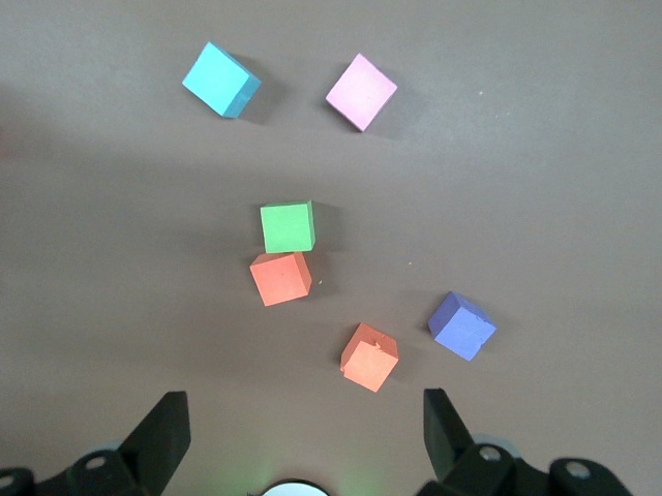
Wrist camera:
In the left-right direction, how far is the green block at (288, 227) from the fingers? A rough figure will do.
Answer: Roughly 4 cm left for the green block at (288, 227).
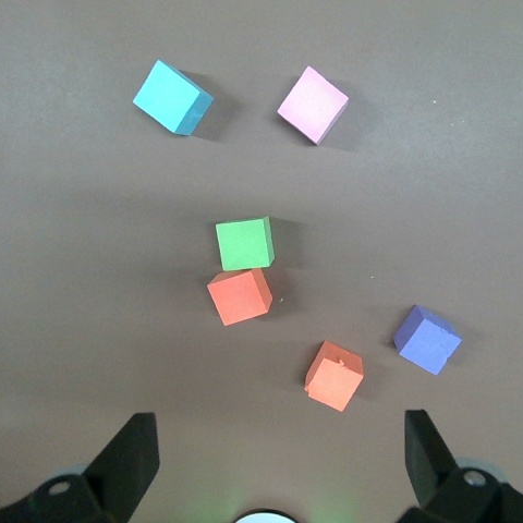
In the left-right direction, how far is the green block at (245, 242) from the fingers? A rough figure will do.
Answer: Roughly 7 cm left for the green block at (245, 242).
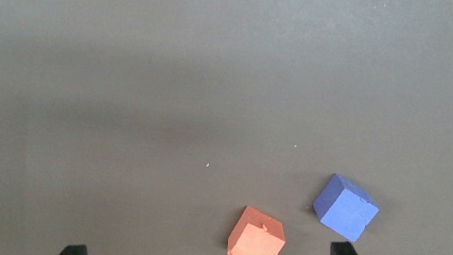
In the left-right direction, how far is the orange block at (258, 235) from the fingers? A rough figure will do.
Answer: Roughly 4 cm right for the orange block at (258, 235).
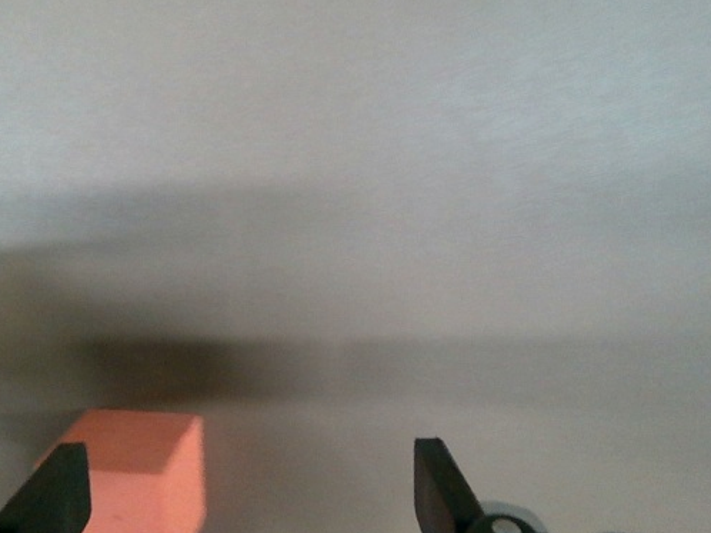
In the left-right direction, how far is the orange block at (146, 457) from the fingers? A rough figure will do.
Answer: Roughly 5 cm left for the orange block at (146, 457).
